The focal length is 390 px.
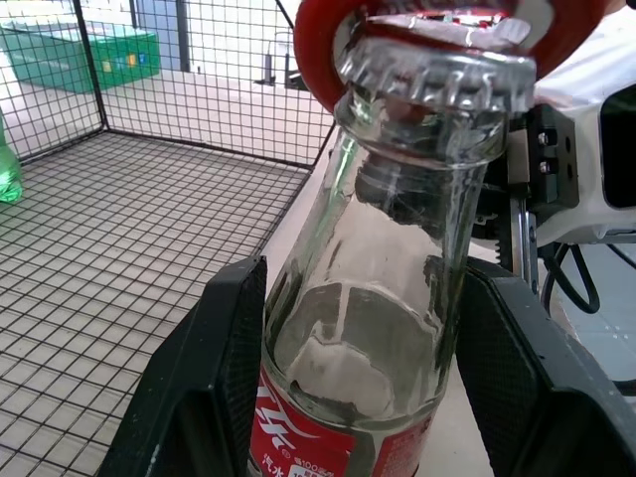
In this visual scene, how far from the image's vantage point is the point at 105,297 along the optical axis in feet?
0.816

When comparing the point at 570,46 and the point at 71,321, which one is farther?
the point at 71,321

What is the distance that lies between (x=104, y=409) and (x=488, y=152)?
7.99 inches

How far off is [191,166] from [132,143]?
3.66 inches

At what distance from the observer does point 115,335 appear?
22.6 cm

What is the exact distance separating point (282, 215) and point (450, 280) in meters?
0.273

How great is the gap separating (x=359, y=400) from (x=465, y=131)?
2.39 inches

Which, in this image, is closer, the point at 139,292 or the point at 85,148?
the point at 139,292

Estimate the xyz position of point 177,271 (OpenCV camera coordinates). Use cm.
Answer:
(-9.9, 2.1, 27.6)

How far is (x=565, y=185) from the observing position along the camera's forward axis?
5.65 inches

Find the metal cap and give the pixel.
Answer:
(437, 74)

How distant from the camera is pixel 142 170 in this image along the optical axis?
1.311ft

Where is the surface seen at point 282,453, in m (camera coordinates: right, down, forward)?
(-0.009, 0.054, 0.100)

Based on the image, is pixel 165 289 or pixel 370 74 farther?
pixel 165 289

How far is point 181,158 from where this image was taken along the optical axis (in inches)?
16.95

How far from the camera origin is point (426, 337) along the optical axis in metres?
0.085

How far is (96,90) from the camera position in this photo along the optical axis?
1.465 feet

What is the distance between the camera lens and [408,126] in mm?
69
